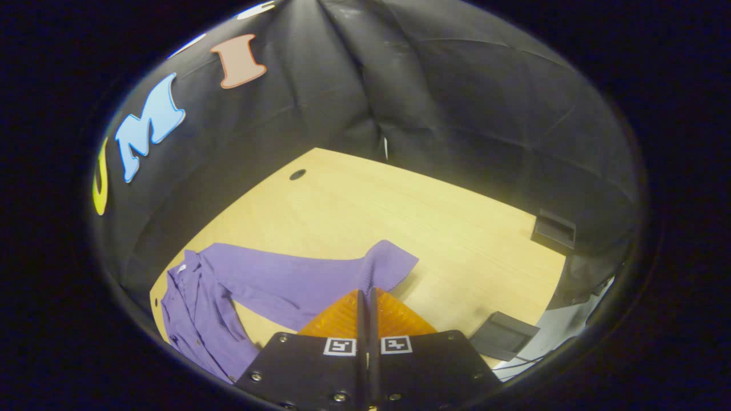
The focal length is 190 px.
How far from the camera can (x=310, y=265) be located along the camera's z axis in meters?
0.227

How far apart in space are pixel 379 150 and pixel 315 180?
37.2 cm

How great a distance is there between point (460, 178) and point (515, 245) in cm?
41.5

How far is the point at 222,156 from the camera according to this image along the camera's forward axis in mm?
414

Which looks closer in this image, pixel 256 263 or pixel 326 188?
pixel 256 263

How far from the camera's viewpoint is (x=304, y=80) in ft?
1.417

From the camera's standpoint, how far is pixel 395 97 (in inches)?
18.28

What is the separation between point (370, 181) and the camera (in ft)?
1.131

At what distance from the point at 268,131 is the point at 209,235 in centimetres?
41.3

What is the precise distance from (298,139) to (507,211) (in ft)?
2.059

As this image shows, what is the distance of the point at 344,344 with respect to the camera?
0.061 meters

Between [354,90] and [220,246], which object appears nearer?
[220,246]

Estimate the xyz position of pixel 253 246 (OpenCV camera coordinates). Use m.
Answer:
(-0.217, 0.080, 0.299)

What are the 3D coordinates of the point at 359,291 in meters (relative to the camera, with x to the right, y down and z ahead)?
(-0.005, 0.071, 0.129)

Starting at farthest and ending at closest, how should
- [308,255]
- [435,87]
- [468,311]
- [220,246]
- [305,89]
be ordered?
[305,89] → [435,87] → [220,246] → [308,255] → [468,311]

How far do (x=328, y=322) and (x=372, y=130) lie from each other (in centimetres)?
67.3

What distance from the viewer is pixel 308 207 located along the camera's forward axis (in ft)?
1.115

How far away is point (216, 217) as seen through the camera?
1.523ft

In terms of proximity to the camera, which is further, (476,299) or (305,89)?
(305,89)

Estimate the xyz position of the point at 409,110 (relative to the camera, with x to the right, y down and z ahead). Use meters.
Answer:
(0.131, -0.347, 0.475)

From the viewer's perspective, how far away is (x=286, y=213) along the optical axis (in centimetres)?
34.5

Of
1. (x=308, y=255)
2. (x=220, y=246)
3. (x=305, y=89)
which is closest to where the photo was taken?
(x=308, y=255)

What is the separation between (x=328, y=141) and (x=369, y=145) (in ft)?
0.504
